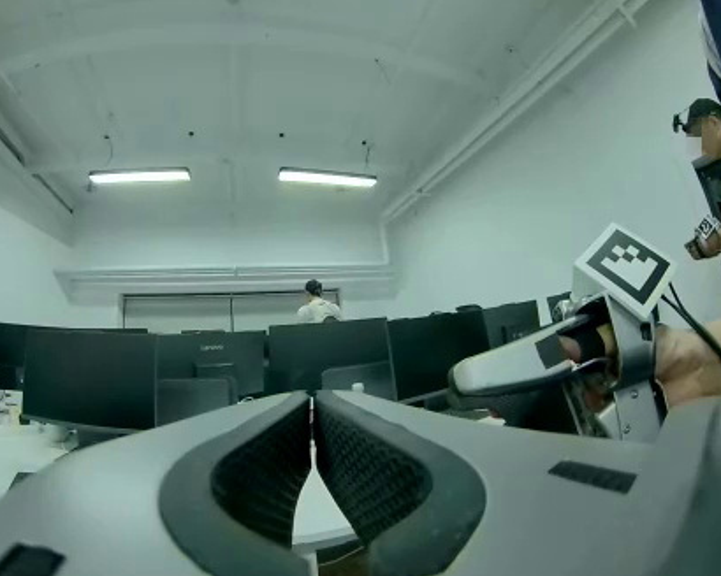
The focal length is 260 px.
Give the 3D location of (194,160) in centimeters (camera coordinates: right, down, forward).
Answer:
(-195.8, -154.5, 257.1)

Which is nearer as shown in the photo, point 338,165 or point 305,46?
point 305,46

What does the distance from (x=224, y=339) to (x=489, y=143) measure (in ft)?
10.382

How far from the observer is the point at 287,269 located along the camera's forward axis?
3.524 meters

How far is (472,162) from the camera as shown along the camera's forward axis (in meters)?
2.907

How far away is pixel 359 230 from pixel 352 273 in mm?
706

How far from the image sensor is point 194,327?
3373mm

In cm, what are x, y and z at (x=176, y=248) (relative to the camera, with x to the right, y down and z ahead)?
(-246.7, -51.5, 302.0)

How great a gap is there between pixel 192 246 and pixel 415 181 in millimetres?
3196

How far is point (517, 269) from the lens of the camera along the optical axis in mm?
2535

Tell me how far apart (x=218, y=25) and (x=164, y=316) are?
363.0cm

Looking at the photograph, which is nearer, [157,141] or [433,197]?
[157,141]

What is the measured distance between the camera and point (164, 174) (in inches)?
81.62

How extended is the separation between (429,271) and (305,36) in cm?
306.0

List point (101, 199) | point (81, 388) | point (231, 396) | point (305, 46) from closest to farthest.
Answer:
point (81, 388)
point (231, 396)
point (305, 46)
point (101, 199)

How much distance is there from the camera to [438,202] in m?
3.451

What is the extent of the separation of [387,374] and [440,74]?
8.881ft

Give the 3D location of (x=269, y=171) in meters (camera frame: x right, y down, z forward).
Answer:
(-1.143, -1.531, 3.109)

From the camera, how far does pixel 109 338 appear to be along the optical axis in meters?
0.613

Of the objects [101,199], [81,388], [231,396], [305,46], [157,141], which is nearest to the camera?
[81,388]

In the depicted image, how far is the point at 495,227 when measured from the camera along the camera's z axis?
2.736 meters

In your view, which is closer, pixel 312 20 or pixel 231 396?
pixel 231 396

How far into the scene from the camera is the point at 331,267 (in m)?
3.778
